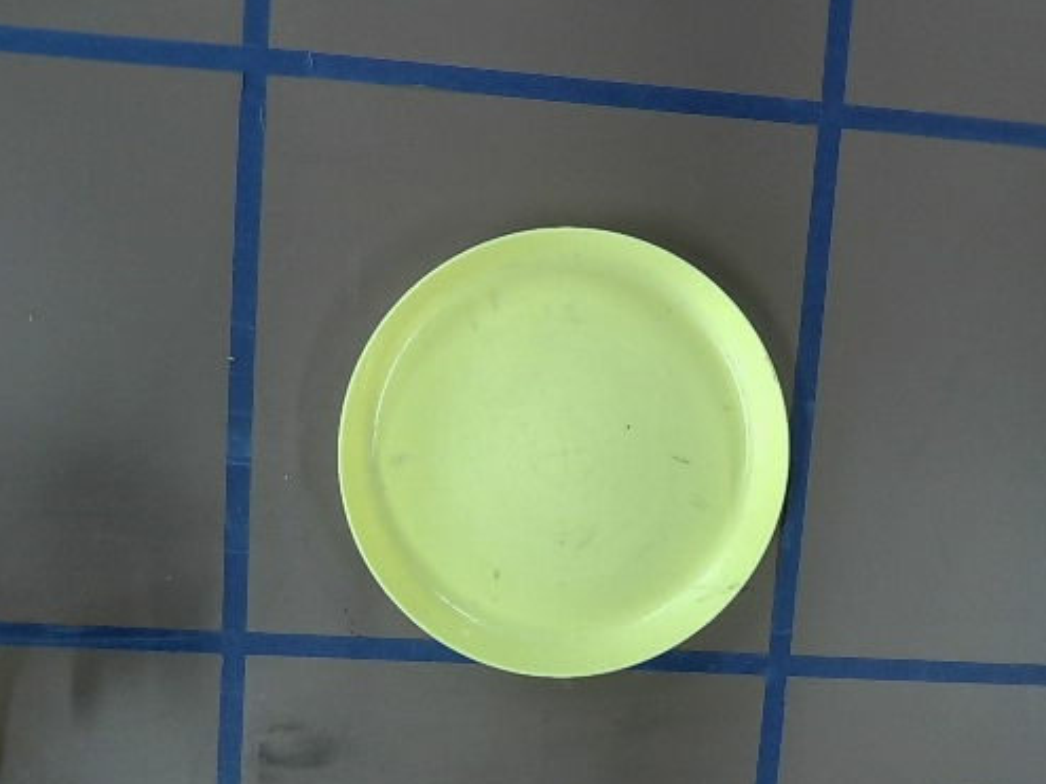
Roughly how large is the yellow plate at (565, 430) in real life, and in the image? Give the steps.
Actual size ≈ 18.6 cm
Opposite edges: (339, 452), (787, 452)
Apparent size = 787 - 339 = 448 px
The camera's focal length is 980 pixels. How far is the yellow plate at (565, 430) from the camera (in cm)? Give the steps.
Depth = focal length * actual size / apparent size = 980 * 18.6 / 448 = 40.7 cm
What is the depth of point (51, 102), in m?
0.381
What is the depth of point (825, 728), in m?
0.445
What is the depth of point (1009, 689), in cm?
45.0
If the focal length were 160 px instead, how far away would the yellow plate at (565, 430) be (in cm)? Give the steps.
Depth = focal length * actual size / apparent size = 160 * 18.6 / 448 = 6.6 cm
